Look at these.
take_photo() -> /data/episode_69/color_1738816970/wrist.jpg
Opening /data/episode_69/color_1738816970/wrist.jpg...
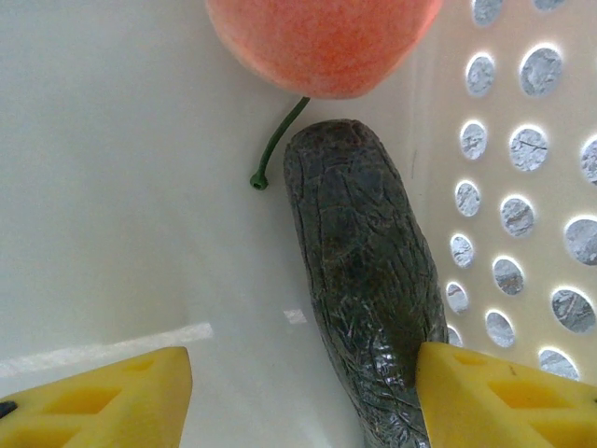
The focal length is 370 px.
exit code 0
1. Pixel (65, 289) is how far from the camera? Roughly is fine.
91 mm
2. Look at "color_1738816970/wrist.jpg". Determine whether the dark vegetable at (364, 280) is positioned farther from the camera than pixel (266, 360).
no
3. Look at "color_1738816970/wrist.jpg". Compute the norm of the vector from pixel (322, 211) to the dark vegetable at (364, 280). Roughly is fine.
18 mm
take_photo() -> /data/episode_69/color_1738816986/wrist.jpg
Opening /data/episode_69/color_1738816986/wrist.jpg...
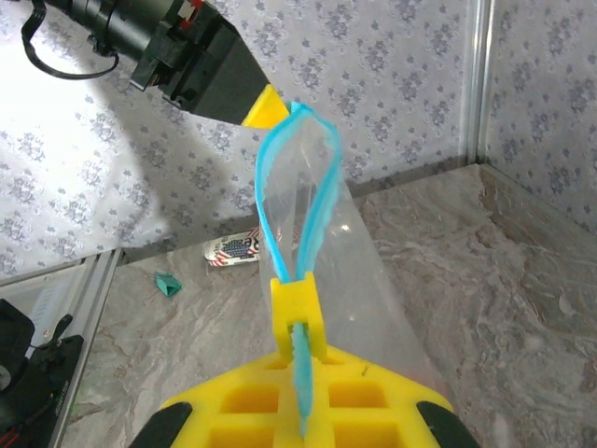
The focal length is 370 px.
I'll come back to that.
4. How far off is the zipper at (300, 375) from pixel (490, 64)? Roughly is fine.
713 mm
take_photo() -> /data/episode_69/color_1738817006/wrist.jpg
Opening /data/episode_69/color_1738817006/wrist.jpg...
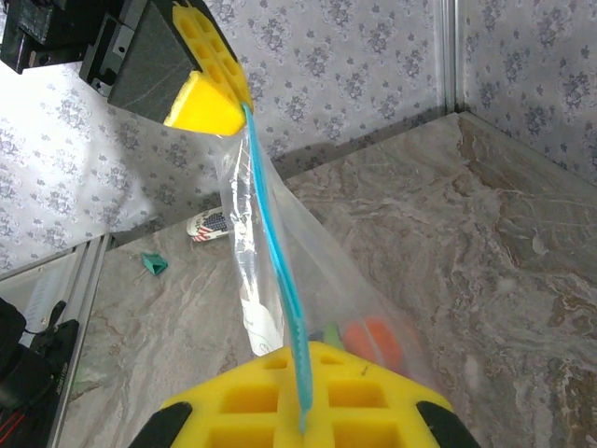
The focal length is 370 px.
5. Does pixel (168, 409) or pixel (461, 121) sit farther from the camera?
pixel (461, 121)
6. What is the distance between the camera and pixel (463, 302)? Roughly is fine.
397 mm
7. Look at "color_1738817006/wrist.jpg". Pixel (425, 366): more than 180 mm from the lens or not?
yes
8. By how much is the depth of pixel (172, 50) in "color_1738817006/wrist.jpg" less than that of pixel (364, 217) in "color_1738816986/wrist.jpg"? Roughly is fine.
461 mm
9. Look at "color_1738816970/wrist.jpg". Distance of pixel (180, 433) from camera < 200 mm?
yes
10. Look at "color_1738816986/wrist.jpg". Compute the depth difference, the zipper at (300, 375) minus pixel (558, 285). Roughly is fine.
-373 mm
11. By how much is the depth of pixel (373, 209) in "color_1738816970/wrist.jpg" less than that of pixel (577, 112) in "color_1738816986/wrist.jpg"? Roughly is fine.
411 mm
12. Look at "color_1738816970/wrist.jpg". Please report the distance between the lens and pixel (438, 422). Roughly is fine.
80 mm
